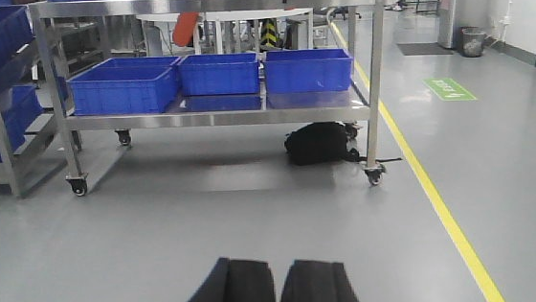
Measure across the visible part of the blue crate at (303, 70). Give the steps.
Actual span: about 42.7 cm
Edges: (265, 72), (350, 69)
Span in the image = sqrt((350 - 265)^2 + (72 - 69)^2) = 85 px
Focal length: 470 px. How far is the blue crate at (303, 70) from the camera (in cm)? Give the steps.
Distance = focal length * actual span / span in the image = 470 * 42.7 / 85 = 236.1 cm
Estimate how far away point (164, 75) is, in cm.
221.8
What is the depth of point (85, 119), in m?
2.138
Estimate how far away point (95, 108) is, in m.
2.182
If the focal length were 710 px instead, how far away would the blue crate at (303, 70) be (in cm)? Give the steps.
Distance = focal length * actual span / span in the image = 710 * 42.7 / 85 = 356.7 cm
